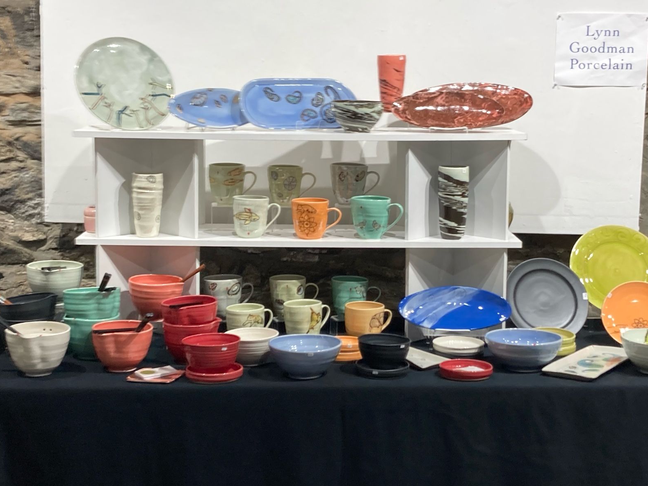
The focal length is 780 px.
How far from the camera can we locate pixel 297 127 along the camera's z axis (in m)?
2.17

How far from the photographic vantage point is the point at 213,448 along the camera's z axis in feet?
5.66

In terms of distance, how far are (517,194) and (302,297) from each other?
2.55ft

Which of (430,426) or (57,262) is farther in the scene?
(57,262)

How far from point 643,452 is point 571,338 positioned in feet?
1.14

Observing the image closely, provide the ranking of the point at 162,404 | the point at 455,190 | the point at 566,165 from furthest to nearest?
the point at 566,165 → the point at 455,190 → the point at 162,404

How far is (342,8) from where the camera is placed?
2376mm

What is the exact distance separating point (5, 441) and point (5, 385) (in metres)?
0.12

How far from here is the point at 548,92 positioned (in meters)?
2.41

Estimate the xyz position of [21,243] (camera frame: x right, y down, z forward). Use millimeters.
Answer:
(-963, 1, 2504)

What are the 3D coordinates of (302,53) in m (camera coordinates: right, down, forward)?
(-0.07, -0.58, 2.39)

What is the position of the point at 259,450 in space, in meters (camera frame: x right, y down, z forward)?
(-0.14, 0.46, 1.73)

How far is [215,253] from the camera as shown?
2537 millimetres

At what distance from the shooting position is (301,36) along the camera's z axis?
7.82ft

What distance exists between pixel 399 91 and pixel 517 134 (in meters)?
0.36

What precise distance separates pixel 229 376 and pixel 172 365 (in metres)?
0.20

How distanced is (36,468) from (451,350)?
0.99 m

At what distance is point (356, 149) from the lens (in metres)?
2.45

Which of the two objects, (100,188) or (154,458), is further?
(100,188)

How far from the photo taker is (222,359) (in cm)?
177

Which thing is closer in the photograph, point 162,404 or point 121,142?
point 162,404

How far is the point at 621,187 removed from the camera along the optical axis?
245cm

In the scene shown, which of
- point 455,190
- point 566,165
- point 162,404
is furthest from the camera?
point 566,165
